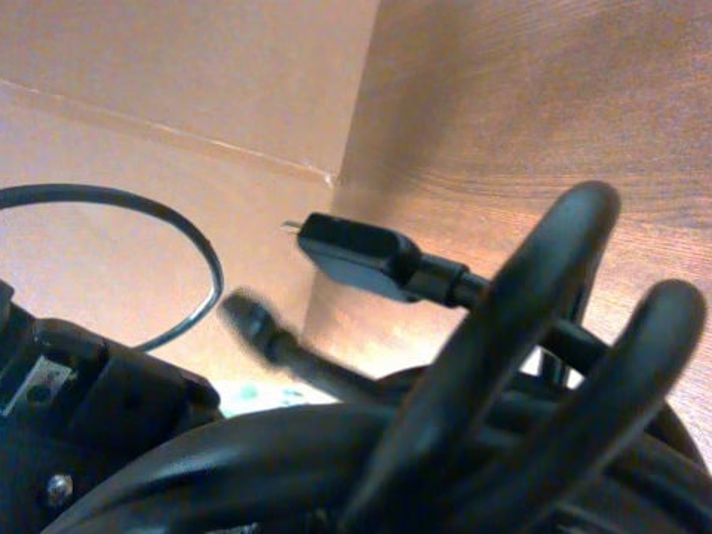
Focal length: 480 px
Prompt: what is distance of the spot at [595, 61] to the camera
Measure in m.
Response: Around 0.396 m.

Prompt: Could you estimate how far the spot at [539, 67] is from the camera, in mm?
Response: About 457 mm from the camera.

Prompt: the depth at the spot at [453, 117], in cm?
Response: Estimated at 57.7 cm.

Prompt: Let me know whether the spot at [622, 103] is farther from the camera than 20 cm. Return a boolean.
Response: True

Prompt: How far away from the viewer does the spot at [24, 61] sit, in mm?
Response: It's about 676 mm away.

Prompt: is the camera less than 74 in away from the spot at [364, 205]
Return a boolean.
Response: True

